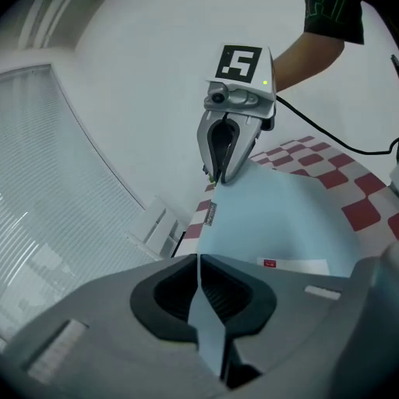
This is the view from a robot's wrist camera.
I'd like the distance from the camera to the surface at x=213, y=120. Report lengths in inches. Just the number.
6.2
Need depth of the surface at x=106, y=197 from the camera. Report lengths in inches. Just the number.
22.5
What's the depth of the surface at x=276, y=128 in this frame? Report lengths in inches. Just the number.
19.0
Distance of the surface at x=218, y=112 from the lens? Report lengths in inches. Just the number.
6.1
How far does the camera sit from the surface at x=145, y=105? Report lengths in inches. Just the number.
21.4
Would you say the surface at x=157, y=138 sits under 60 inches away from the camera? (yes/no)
Yes.
